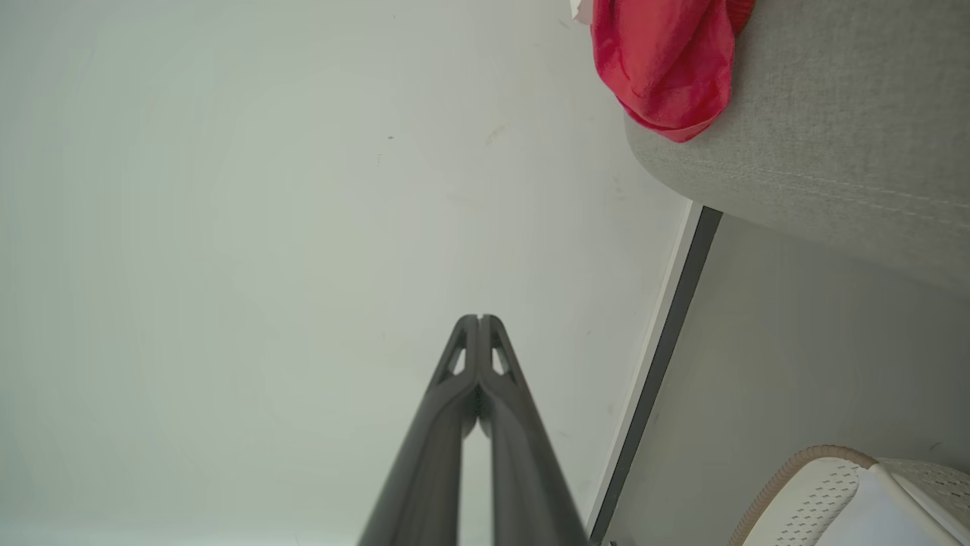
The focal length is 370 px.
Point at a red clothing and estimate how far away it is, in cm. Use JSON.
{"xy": [661, 39], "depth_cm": 19.0}
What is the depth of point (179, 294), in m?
0.66
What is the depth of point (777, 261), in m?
0.56
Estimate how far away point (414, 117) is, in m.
0.57
